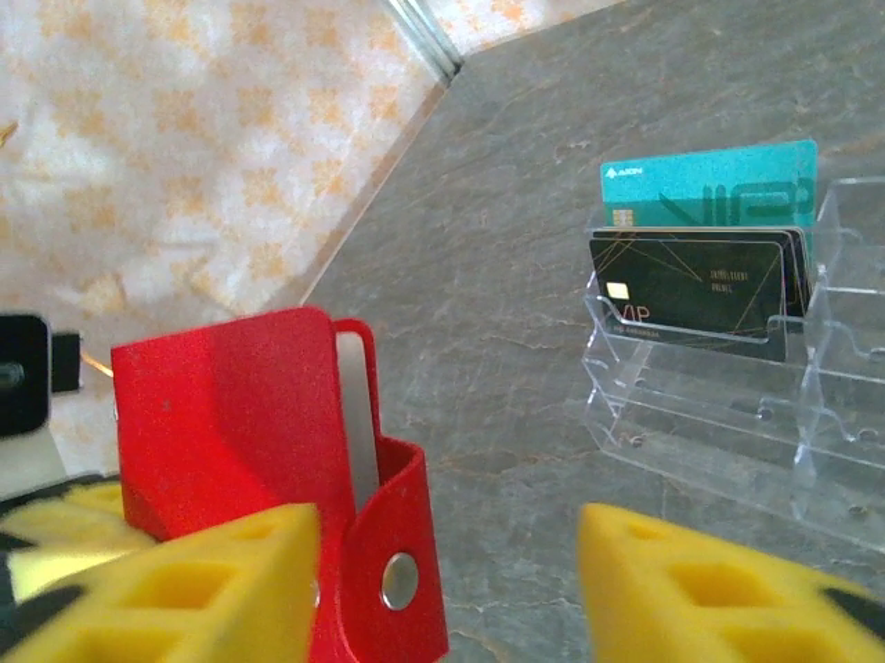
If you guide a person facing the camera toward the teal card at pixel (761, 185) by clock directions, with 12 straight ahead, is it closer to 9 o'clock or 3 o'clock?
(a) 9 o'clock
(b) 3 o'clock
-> (a) 9 o'clock
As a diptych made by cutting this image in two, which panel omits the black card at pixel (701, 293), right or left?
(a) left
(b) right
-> (a) left
